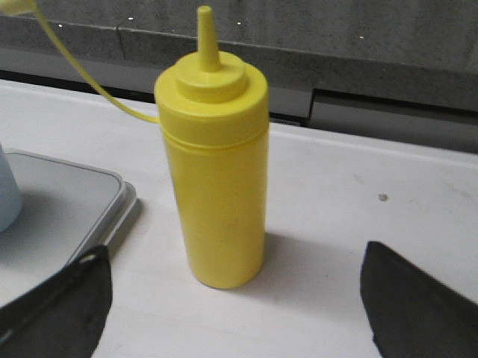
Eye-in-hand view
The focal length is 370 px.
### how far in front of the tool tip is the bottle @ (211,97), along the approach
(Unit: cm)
8.2

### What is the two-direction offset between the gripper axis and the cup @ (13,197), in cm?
left 17.5 and down 4.8

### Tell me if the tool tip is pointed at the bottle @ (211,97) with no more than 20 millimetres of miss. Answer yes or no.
no

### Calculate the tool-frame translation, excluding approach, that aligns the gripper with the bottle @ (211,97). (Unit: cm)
left 1.6 and up 4.1

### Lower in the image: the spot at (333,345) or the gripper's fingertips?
the spot at (333,345)

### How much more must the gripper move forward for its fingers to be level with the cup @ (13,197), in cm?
16.0

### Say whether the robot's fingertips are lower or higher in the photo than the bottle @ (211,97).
lower

